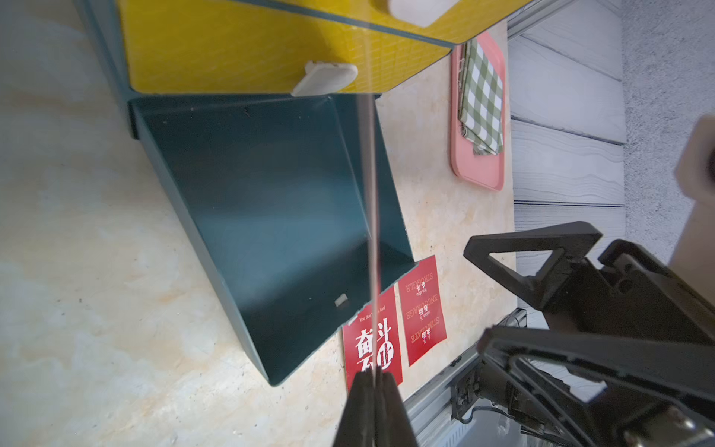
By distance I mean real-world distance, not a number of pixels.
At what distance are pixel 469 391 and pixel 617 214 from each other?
19.92 inches

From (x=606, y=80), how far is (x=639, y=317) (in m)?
0.69

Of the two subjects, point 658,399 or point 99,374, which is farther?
point 99,374

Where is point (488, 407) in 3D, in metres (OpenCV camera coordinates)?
(0.244, 0.320, 0.493)

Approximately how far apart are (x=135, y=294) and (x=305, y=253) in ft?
0.44

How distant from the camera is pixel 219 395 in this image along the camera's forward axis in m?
0.21

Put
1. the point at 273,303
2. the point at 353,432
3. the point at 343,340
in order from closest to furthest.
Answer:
1. the point at 353,432
2. the point at 273,303
3. the point at 343,340

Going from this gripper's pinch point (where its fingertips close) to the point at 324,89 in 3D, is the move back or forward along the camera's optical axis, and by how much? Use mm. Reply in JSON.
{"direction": "forward", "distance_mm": 60}

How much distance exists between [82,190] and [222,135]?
0.10 meters

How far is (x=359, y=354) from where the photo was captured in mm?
309

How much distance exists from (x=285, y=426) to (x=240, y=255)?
0.544 ft

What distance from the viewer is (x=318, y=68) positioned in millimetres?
130

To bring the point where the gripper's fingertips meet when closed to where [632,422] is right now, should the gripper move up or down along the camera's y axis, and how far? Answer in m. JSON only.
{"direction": "down", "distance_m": 0.023}

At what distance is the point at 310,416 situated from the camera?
10.53 inches

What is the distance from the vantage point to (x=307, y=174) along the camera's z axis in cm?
26.4

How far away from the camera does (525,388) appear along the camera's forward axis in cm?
11.2

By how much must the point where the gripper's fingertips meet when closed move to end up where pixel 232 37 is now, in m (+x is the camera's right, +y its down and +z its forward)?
(-0.051, -0.121, 0.000)

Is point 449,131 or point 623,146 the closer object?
point 449,131

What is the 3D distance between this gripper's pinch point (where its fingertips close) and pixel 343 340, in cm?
21.0

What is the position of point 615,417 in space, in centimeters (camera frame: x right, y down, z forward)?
(11.0, 7.5, 10.8)

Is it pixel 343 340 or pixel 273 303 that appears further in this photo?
pixel 343 340

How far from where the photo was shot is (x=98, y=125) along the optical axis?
0.16 metres

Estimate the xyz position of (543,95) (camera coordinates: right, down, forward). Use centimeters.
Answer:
(45.8, -33.3, 64.2)

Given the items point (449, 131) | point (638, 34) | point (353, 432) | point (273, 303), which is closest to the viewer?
point (353, 432)

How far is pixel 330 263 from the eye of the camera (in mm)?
282

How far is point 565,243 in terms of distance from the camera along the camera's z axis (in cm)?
15.7

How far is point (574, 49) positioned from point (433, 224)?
0.57m
